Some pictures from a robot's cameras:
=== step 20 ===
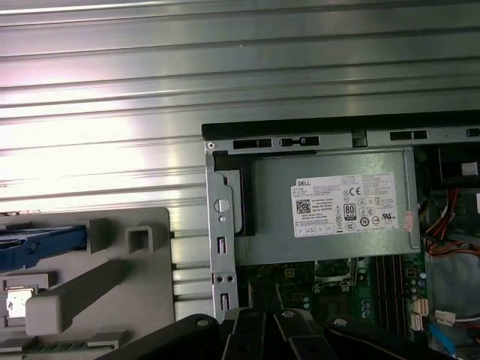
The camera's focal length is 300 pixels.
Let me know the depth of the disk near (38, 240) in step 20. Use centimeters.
25.1

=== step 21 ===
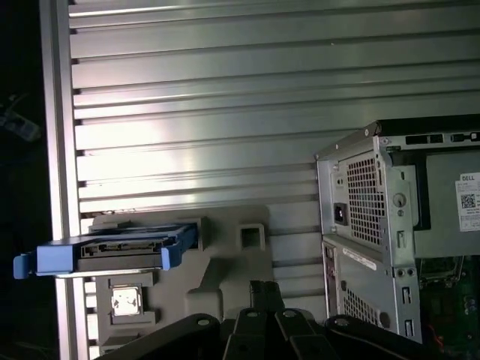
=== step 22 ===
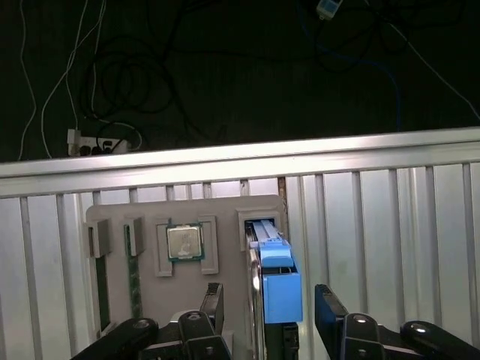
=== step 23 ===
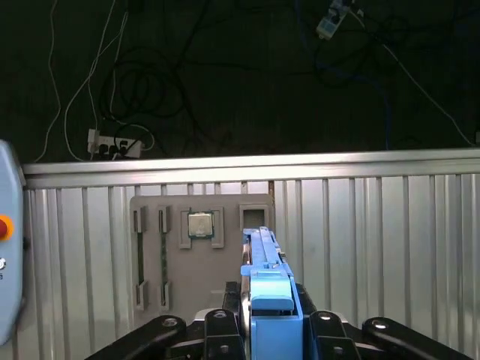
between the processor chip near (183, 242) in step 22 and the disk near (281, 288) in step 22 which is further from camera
processor chip

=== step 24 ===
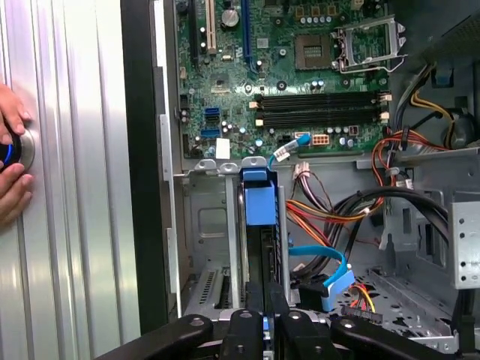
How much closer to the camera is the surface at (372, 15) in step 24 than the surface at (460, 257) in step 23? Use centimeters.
9.5

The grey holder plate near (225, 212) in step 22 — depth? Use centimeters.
30.8

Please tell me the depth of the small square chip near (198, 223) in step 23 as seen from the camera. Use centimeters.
42.0

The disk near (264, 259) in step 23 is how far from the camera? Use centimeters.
16.4

